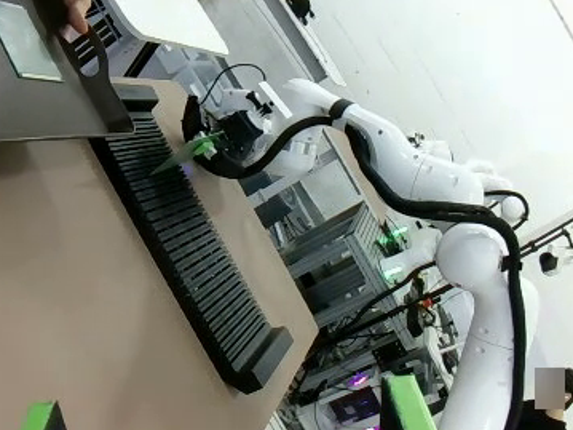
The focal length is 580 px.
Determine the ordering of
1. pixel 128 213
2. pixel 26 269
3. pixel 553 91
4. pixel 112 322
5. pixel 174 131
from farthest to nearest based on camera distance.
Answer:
pixel 553 91 → pixel 174 131 → pixel 128 213 → pixel 112 322 → pixel 26 269

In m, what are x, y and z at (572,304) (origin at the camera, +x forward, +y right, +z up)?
(4.105, 2.239, -0.661)

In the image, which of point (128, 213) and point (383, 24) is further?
point (383, 24)

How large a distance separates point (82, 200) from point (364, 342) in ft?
7.274

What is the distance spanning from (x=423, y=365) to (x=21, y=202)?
7.816 ft

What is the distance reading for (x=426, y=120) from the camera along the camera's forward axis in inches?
161.33

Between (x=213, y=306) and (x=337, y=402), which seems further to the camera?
(x=337, y=402)

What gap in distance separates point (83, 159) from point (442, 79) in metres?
3.674

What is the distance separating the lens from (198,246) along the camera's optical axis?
0.844m

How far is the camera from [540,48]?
3771 millimetres

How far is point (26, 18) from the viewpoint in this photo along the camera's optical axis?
0.660 metres

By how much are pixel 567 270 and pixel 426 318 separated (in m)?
2.010

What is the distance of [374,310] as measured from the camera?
2668mm

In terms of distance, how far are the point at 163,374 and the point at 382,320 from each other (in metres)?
1.966

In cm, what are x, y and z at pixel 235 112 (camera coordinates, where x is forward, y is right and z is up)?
(95.1, -8.3, 17.0)

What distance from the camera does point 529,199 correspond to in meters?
4.023

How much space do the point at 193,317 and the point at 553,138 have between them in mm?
3800

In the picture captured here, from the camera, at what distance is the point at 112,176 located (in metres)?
0.760

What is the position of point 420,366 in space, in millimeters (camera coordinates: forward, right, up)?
(2669, 655, -715)

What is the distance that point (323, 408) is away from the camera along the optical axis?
2882 mm

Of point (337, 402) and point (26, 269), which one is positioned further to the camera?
point (337, 402)

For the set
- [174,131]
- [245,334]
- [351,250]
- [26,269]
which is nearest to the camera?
[26,269]

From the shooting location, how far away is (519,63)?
3.833 meters
